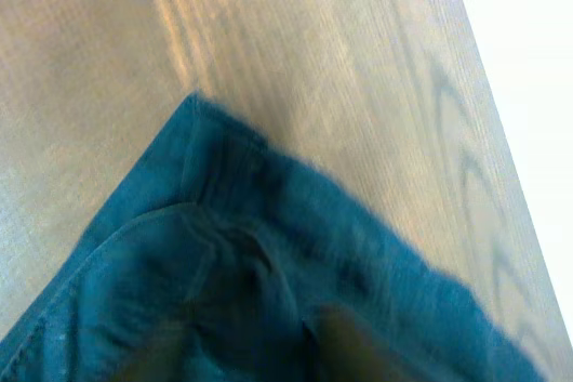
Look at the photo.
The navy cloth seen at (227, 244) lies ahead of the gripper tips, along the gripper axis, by 11 cm.
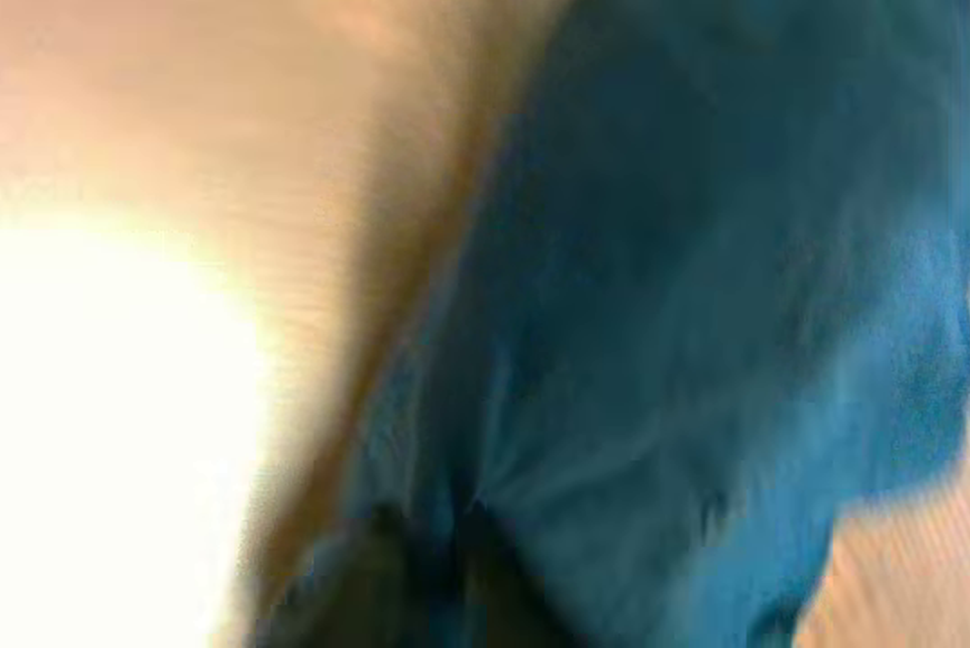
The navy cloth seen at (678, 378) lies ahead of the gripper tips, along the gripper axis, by 14 cm.
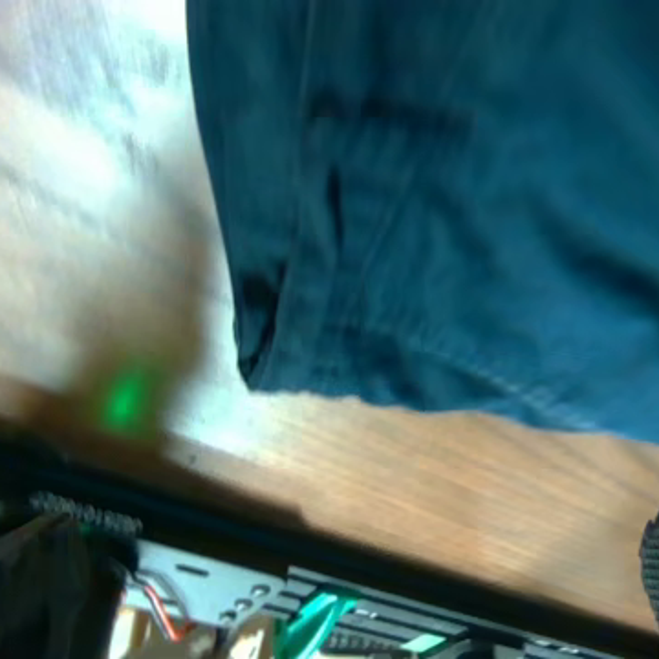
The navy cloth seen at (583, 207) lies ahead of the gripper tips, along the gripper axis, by 10 cm.
